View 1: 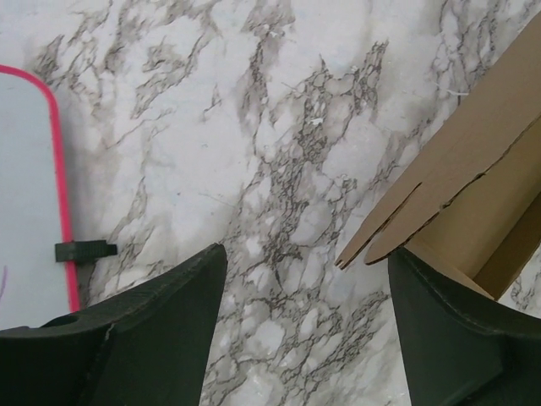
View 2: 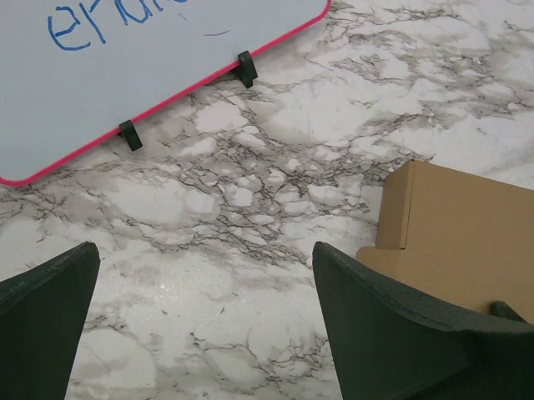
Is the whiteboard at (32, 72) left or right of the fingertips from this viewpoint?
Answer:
Left
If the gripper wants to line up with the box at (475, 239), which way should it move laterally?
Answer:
Right
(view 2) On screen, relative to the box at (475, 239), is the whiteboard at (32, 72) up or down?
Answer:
Up
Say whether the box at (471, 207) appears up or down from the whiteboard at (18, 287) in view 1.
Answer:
Up
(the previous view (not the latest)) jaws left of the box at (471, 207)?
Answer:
Yes
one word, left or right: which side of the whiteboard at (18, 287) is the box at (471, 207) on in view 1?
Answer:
Right
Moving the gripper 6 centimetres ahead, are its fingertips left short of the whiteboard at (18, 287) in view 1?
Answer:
No
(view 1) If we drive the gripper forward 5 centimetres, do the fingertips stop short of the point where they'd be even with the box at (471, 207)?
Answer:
Yes
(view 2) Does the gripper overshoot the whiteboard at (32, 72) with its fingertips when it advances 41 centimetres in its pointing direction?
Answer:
Yes
